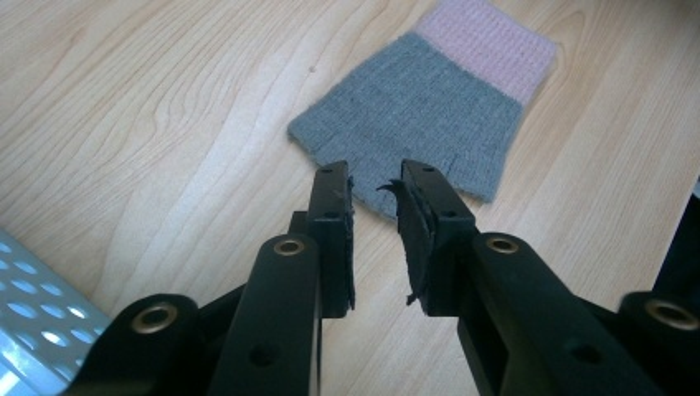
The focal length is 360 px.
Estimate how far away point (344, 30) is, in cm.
22.9
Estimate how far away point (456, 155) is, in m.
0.20
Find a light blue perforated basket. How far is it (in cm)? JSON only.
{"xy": [52, 322], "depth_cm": 12.2}
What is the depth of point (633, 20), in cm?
25.9
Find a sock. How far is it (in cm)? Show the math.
Location: (426, 104)
Endpoints: (386, 47), (498, 181)
Apparent span = sqrt((498 - 386)^2 + (181 - 47)^2) = 175 px
Real span: about 10.6 cm
Depth = focal length * real span / apparent span = 360 * 10.6 / 175 = 21.8 cm
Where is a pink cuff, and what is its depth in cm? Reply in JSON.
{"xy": [494, 48], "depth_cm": 23.6}
